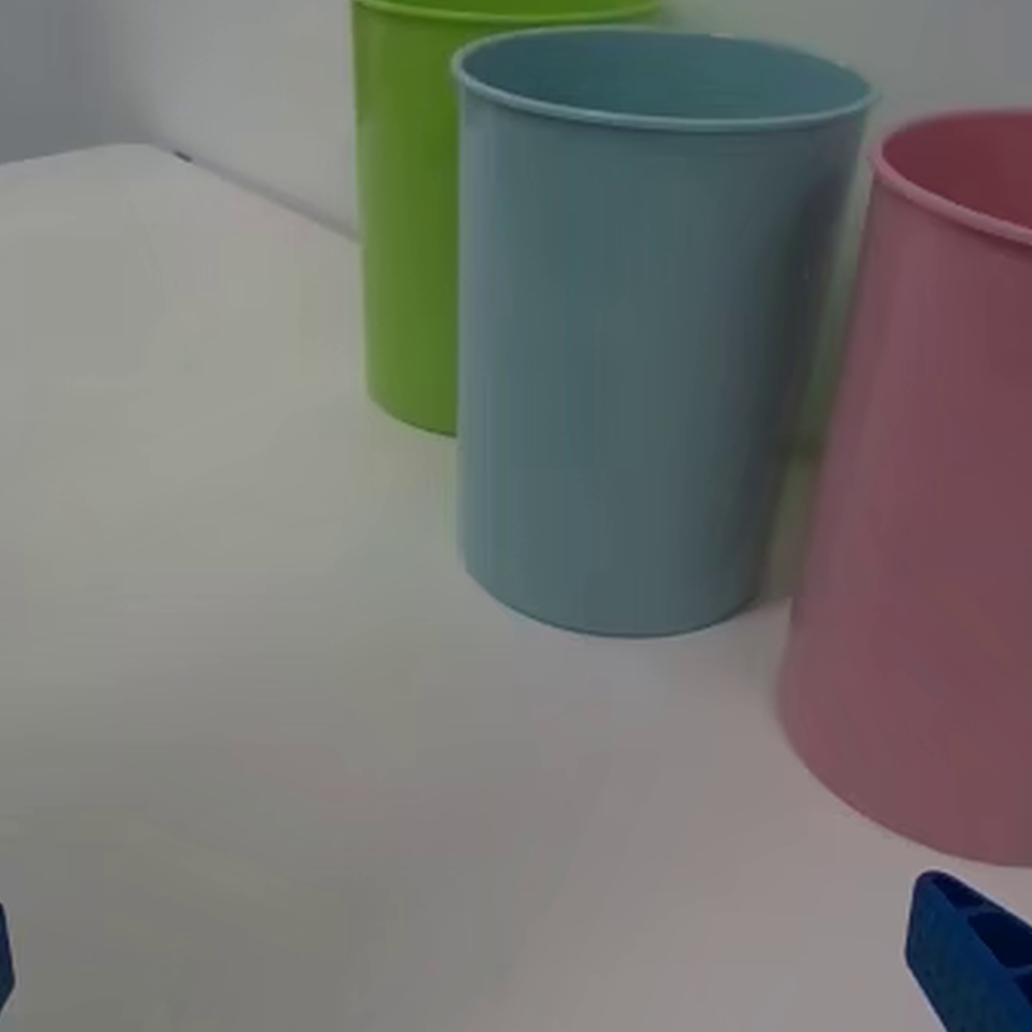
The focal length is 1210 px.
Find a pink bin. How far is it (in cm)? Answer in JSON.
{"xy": [1021, 516], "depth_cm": 35.7}
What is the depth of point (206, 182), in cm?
106.2
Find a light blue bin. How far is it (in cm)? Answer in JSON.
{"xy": [644, 344], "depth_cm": 45.6}
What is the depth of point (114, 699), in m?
0.494
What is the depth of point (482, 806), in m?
0.450
